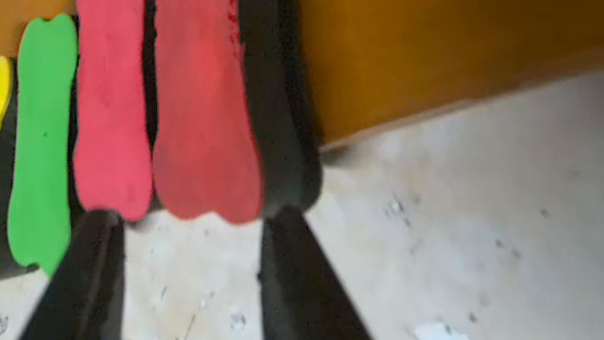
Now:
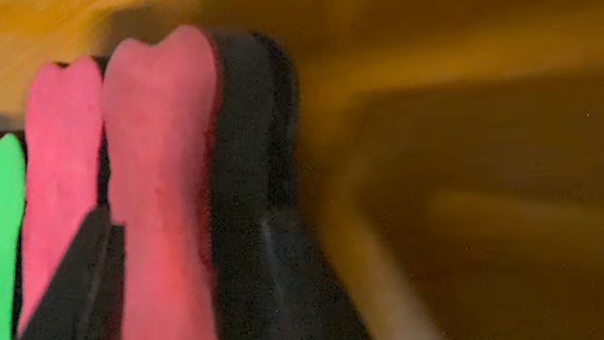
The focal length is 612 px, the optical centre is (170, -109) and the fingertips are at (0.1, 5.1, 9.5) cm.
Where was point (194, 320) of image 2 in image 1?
[226, 84]
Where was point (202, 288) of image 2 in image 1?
[232, 61]
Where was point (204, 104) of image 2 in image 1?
out of view
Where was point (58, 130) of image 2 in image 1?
out of view
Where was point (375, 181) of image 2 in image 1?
out of view
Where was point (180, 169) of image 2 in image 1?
out of view
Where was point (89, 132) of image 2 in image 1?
out of view
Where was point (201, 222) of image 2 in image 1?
[230, 18]
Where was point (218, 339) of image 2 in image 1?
[245, 91]
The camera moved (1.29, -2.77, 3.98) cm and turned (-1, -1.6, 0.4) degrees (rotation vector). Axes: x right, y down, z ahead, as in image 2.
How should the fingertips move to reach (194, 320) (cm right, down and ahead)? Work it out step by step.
In image 1: (226, 84)
Lens distortion: small
With the camera's turn undone = (226, 84) rotated by (1, 1.6, -0.4) degrees = (244, 72)
Parallax in y = 72 - 320 = -248 px
Pixels from centre = 72 - (-109) = 181 px
Depth = (focal length * move down - pixels from centre * move ahead) / parallax = (612 * (-2.77) - 181 * 3.98) / (-248) = (-1695.24 - 720.38) / (-248) = -2415.62 / (-248) = 9.7 cm
Right of the camera ≈ 0.4 cm
Down from the camera ≈ 6.4 cm
Offset = (right, down, depth) - fingertips = (0.4, 6.4, 9.7) - (0.1, 5.1, 9.5) = (0.3, 1.3, 0.2) cm
Between the fingers? maybe
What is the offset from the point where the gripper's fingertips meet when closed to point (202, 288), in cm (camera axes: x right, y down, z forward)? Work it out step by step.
In image 1: (232, 61)
Lens distortion: small
With the camera's turn undone = (232, 61) rotated by (1, 1.6, -0.4) degrees = (250, 50)
Parallax in y = 50 - 288 = -238 px
Pixels from centre = 50 - (-109) = 159 px
Depth = (focal length * move down - pixels from centre * move ahead) / parallax = (612 * (-2.77) - 159 * 3.98) / (-238) = (-1695.24 - 632.82) / (-238) = -2328.06 / (-238) = 9.8 cm
Right of the camera ≈ 0.5 cm
Down from the camera ≈ 5.9 cm
Offset = (right, down, depth) - fingertips = (0.5, 5.9, 9.8) - (0.1, 5.1, 9.5) = (0.4, 0.8, 0.3) cm
Between the fingers? yes
